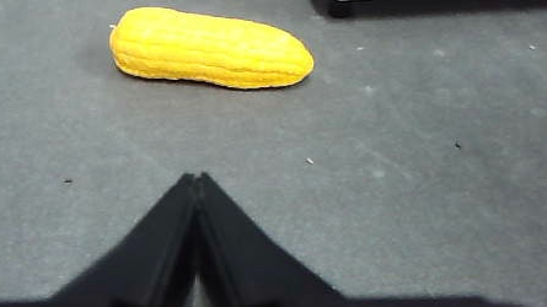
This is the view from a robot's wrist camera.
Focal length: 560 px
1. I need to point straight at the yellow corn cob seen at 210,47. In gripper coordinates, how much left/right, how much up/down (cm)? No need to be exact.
right 1 centimeter, down 3 centimeters
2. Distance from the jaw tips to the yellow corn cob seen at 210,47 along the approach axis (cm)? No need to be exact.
23 centimeters
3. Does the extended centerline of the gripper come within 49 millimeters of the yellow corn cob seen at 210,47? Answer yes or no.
yes
